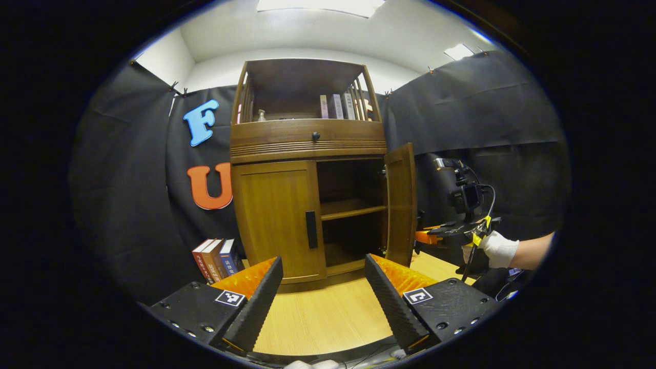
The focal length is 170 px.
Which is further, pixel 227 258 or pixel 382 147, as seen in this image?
pixel 382 147

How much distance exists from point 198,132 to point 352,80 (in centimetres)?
96.9

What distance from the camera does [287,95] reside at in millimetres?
803

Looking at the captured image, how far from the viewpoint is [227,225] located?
822 mm

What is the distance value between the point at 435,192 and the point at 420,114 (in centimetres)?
64.6

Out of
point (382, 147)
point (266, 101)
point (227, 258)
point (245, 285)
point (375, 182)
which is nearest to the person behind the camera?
point (245, 285)

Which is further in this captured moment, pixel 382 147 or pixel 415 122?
pixel 415 122

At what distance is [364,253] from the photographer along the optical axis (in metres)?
0.740

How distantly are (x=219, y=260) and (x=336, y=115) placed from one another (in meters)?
0.872

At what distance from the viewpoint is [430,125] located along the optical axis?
2.905 feet

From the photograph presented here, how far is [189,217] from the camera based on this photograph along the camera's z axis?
0.723 m

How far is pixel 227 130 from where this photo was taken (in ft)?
2.663

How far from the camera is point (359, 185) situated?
85.2cm

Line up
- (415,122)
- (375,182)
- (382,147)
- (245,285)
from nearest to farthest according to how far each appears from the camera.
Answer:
1. (245,285)
2. (382,147)
3. (375,182)
4. (415,122)

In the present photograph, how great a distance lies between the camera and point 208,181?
2.556 feet

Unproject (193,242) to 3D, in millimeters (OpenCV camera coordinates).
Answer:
(-835, 403, 725)

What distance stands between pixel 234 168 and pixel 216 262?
0.389 m

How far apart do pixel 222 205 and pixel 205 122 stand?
60.6cm

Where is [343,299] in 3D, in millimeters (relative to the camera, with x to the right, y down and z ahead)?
(63, 451, 446)

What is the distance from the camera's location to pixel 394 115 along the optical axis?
1192mm

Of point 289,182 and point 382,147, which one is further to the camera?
point 382,147

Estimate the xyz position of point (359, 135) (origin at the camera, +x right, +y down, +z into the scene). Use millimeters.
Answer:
(120, -206, 545)

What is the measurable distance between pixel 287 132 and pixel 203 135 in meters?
0.702
